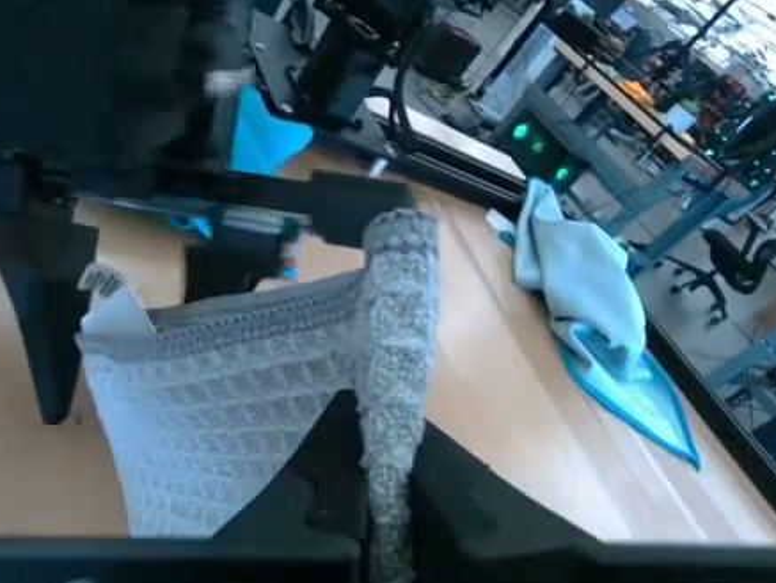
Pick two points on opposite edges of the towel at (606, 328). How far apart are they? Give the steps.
Real size ~ 30.5 cm
Edges: (527, 193), (683, 458)
Apparent size = sqrt((683 - 527)**2 + (458 - 193)**2) = 308 px
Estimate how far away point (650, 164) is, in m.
3.141
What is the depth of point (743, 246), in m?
3.582
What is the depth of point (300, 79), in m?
0.493
